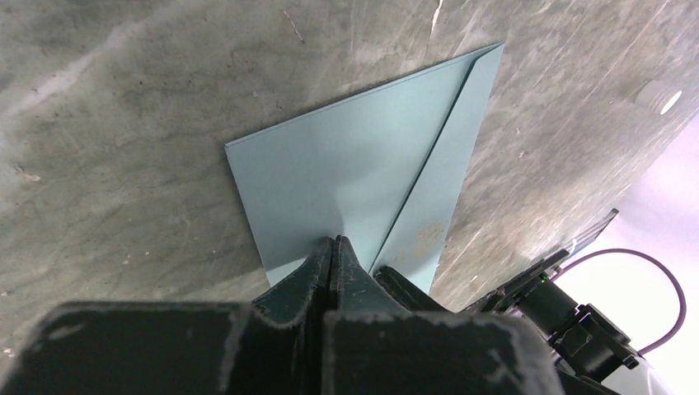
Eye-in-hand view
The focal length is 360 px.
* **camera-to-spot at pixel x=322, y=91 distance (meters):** 0.10
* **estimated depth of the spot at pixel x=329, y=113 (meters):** 0.11
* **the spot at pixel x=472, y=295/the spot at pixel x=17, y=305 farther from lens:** spot at pixel x=472, y=295
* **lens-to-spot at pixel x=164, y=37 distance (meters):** 0.07
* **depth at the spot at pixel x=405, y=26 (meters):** 0.10
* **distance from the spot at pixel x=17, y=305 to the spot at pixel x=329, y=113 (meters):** 0.10
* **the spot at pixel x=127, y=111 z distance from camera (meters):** 0.08
